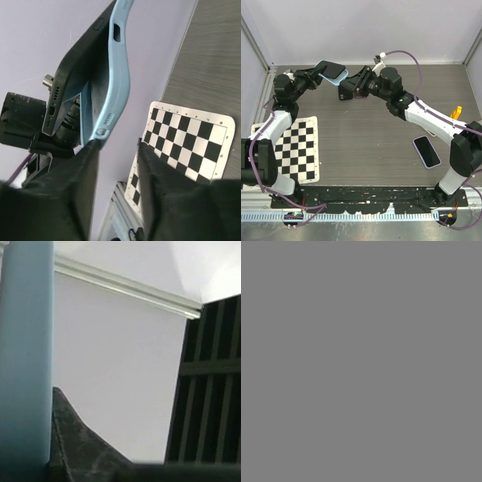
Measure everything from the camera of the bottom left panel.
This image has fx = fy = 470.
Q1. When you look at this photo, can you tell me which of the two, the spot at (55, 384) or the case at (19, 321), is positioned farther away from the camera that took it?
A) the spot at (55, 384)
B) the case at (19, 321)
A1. A)

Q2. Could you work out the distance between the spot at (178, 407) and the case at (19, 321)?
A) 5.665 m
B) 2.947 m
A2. B)

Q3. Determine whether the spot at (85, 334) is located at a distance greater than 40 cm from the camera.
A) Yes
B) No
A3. A)

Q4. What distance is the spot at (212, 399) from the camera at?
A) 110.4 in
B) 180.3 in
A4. A)

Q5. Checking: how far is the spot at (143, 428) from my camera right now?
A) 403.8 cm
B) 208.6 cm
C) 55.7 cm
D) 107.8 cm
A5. D)

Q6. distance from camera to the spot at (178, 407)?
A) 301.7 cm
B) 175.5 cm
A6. A)

